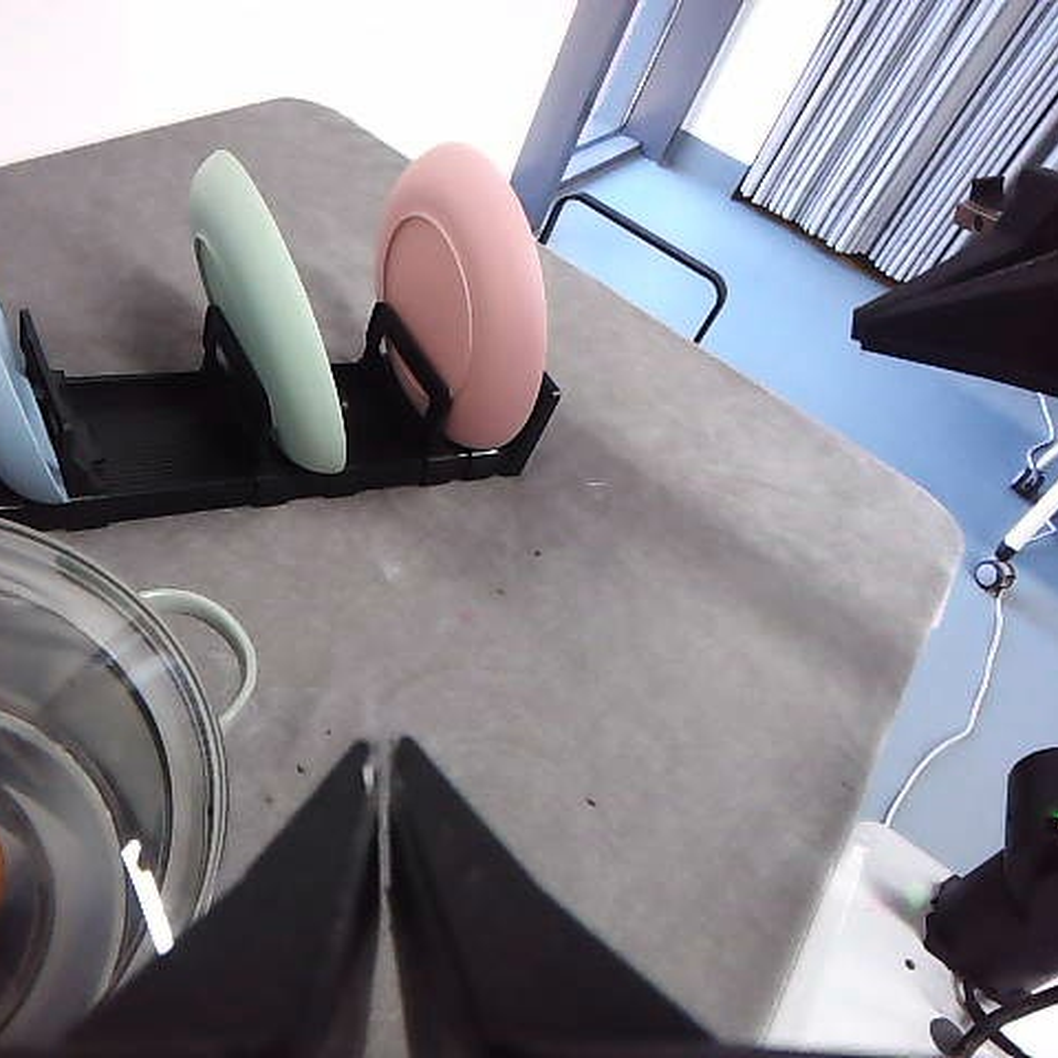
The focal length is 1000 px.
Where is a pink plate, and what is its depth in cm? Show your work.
Position in the image: (457, 252)
Edges: (409, 168), (529, 414)
Size in pixels = √((529 - 409)² + (414 - 168)²) = 274 px
Physical size ≈ 17.9 cm
Depth = focal length × physical size / size in pixels = 1000 × 17.9 / 274 = 65.3 cm
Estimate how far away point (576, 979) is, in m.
0.074
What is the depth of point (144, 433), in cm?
66.0
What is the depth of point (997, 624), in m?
2.339
